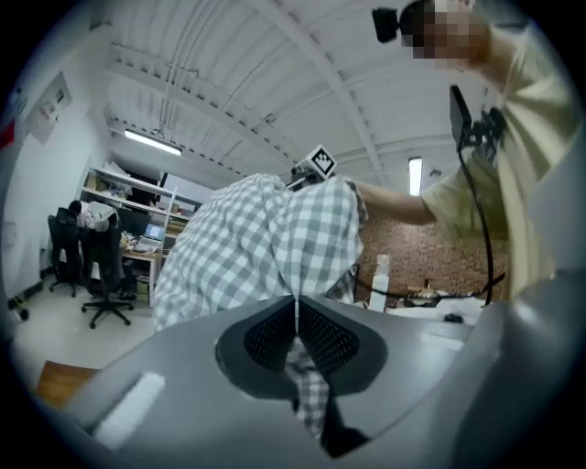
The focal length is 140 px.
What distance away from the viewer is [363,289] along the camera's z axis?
105.00 inches

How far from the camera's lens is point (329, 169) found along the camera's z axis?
326 millimetres
